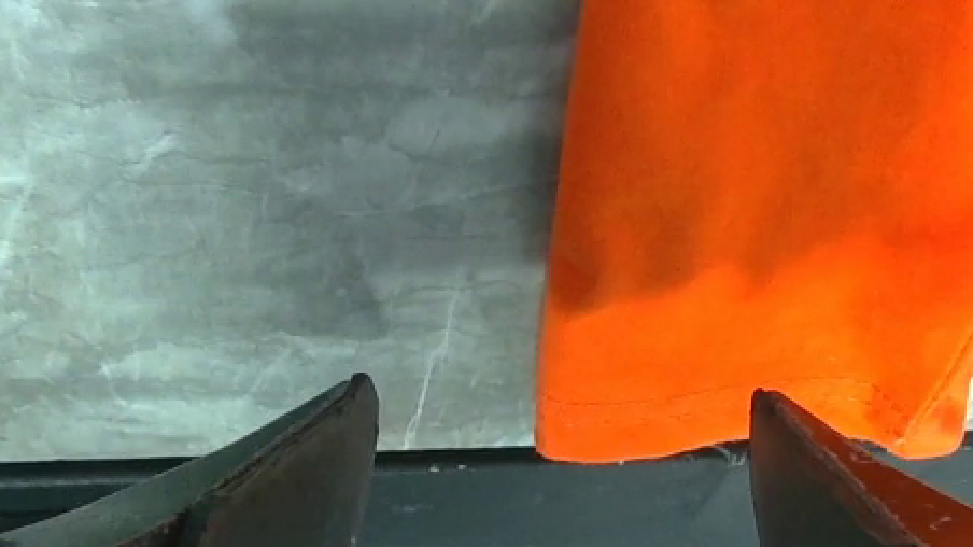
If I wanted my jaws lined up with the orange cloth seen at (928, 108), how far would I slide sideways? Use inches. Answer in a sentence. The off-center distance of the orange cloth seen at (928, 108) from the gripper centerline is 2.4 in to the right.
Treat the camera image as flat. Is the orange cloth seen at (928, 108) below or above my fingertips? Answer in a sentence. In the camera image, the orange cloth seen at (928, 108) is above the fingertips.
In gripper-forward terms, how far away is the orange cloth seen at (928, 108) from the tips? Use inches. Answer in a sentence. The fingertips would draw even with the orange cloth seen at (928, 108) after a forward move of 1.3 in.
